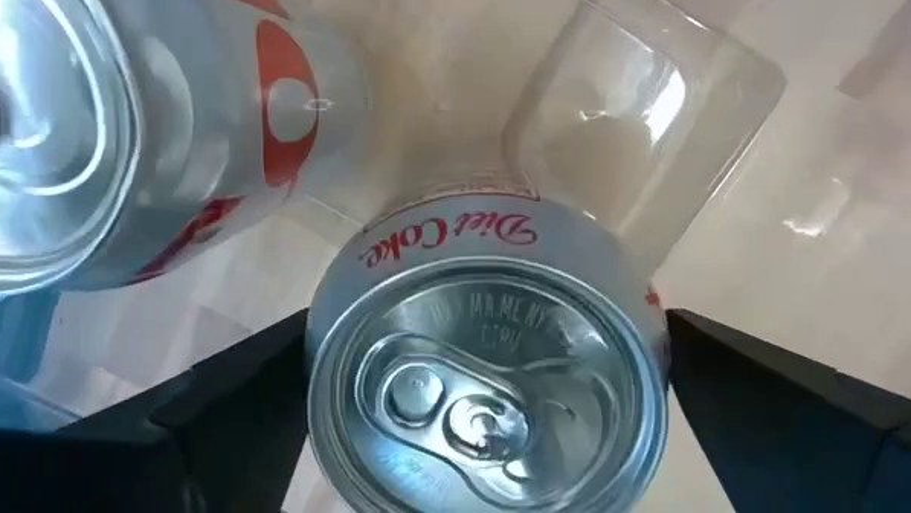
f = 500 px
How far must the arm move sideways so the gripper is aligned with the silver Diet Coke can seen at (486, 376)? 5 mm left or so.
